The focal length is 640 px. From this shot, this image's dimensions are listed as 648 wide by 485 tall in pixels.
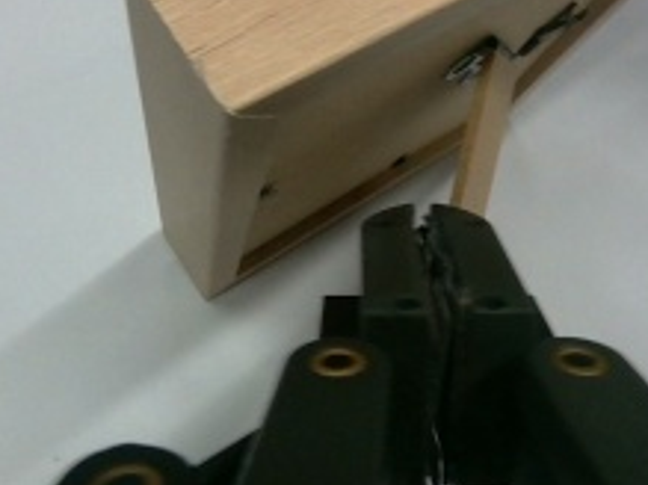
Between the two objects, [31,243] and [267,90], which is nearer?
[267,90]

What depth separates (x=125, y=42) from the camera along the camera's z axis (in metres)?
0.253

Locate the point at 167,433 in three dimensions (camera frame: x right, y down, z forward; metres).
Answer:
(-0.040, 0.048, 0.166)

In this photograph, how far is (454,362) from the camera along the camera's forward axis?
3.11 inches

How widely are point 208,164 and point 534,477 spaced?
0.056m

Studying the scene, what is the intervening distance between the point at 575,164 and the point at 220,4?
6.35 inches

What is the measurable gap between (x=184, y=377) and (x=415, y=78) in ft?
0.334

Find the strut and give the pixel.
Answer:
[483,152]

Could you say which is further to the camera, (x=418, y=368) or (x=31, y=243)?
(x=31, y=243)

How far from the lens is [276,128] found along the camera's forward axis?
8.0 centimetres

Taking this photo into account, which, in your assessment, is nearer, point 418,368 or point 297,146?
point 418,368

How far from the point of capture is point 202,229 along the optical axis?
131 millimetres

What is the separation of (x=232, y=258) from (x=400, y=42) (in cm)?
8.2

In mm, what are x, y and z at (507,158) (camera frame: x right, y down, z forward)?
(61, -28, 210)

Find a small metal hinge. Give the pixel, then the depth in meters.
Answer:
[471,63], 0.128 meters

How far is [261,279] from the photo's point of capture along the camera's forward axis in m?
0.190

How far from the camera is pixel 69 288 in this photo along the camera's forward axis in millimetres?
191

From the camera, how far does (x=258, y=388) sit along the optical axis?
17.1cm

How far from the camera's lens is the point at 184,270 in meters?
0.193
